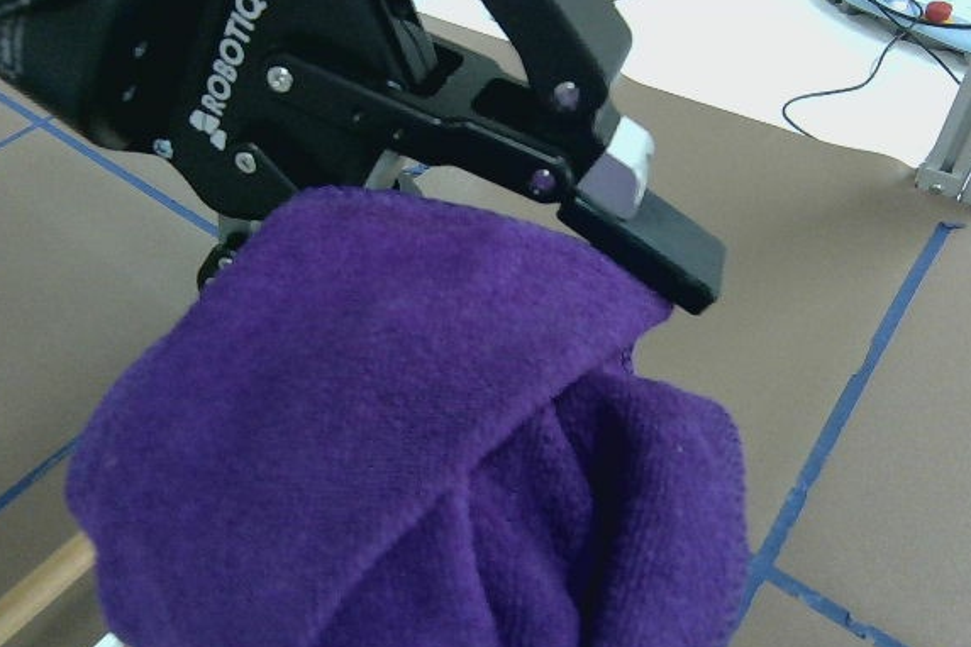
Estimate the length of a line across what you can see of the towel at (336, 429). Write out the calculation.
True span ≈ 11.6 cm
Opposite edges: (87, 429), (734, 429)
Apparent span = 734 - 87 = 647 px
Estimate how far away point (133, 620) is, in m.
0.123
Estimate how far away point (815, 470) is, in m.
0.481
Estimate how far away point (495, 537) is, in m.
0.125
